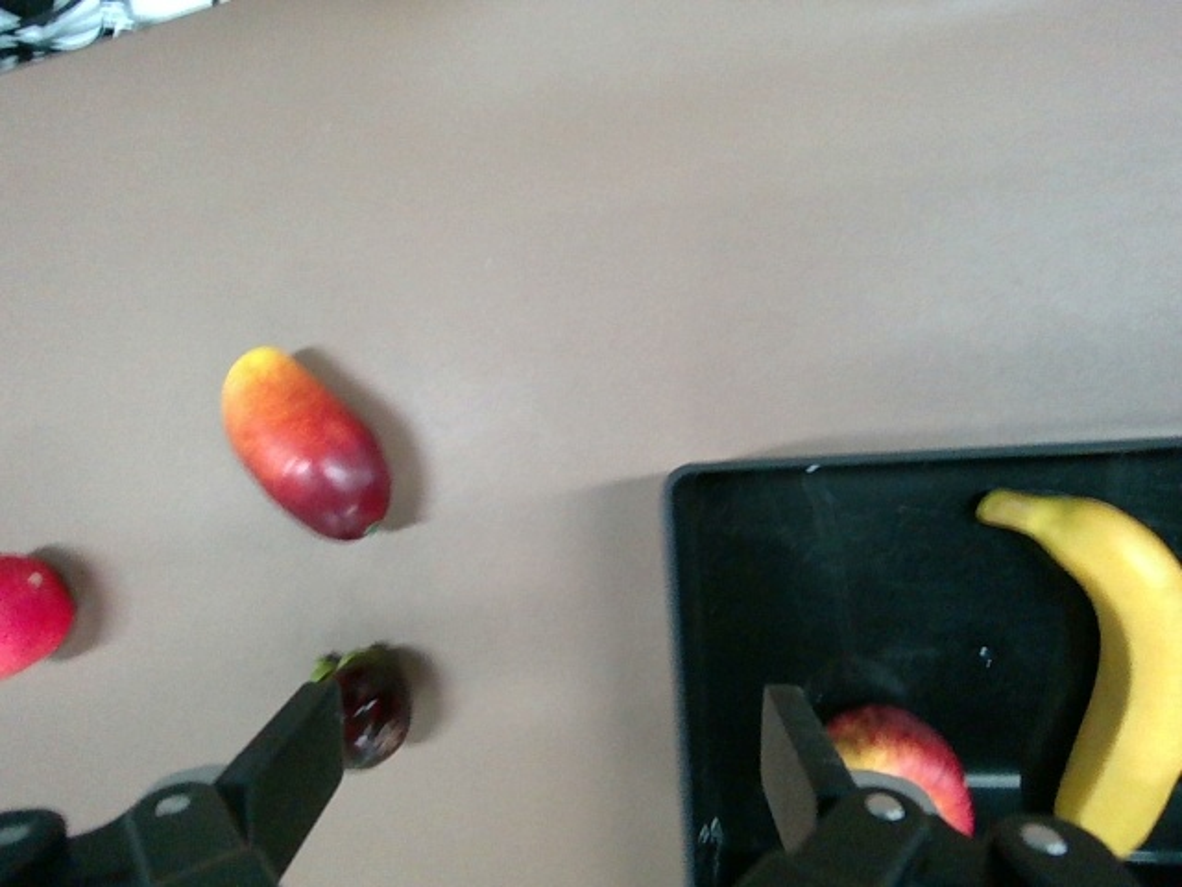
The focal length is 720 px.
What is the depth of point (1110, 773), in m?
0.340
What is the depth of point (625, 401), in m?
0.402
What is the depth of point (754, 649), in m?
0.398
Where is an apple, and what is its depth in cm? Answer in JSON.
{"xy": [889, 740], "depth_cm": 33.7}
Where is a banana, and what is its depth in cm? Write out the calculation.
Location: (1121, 771)
Edge pixels: (1067, 496), (1153, 825)
Size in pixels = √((1153 − 1067)² + (825 − 496)²) = 340 px
Real size ≈ 16.2 cm
Depth = focal length × real size ÷ size in pixels = 720 × 16.2 ÷ 340 = 34.3 cm
